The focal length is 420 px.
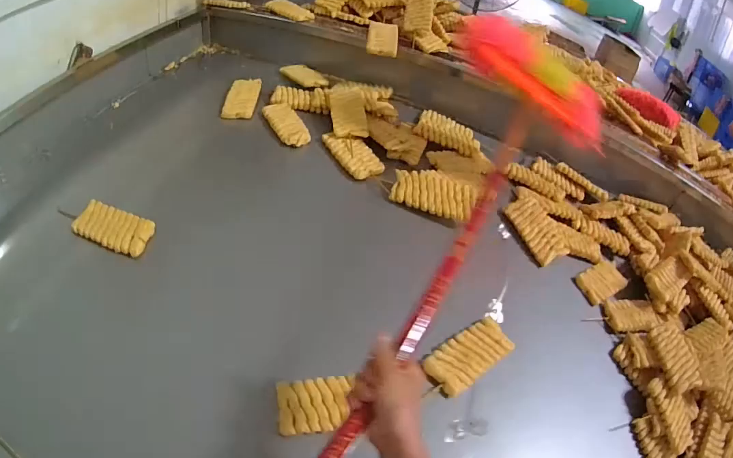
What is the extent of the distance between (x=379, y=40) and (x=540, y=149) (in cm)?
53.0

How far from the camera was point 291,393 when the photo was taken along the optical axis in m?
0.499

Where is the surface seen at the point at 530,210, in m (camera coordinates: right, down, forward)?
(0.351, -0.041, 0.848)

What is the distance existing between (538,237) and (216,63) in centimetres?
101.0

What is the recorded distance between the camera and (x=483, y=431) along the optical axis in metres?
0.539

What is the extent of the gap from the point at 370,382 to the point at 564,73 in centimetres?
72.0

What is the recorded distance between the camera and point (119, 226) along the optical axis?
24.57 inches

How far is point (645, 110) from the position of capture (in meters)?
1.252

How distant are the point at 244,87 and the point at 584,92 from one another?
0.788 m

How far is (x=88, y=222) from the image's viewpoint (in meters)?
0.616

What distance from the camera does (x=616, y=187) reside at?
3.479 feet

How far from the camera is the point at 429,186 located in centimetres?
82.6

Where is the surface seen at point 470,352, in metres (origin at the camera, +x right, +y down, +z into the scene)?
(0.160, 0.182, 0.598)

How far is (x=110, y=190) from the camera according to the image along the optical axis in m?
0.923

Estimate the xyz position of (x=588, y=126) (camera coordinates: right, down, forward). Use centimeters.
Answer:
(43.4, -19.5, 71.3)

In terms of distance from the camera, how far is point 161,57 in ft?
3.286
